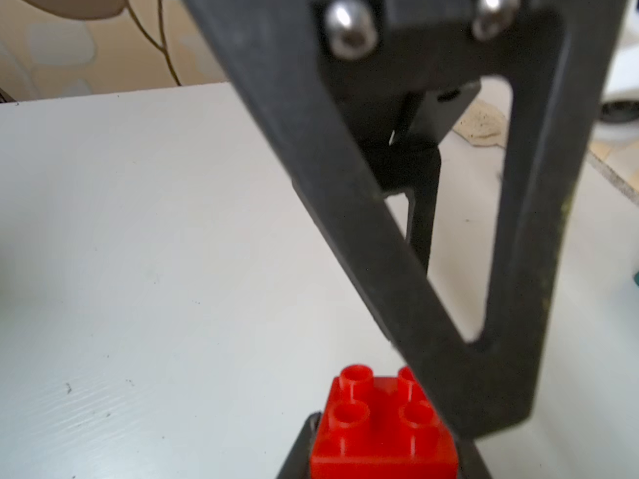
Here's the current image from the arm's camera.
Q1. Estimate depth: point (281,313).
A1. 280 mm.

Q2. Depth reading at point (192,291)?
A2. 291 mm.

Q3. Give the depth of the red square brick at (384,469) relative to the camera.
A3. 69 mm.

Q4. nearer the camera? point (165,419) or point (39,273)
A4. Point (165,419).

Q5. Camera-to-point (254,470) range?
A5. 215 mm.

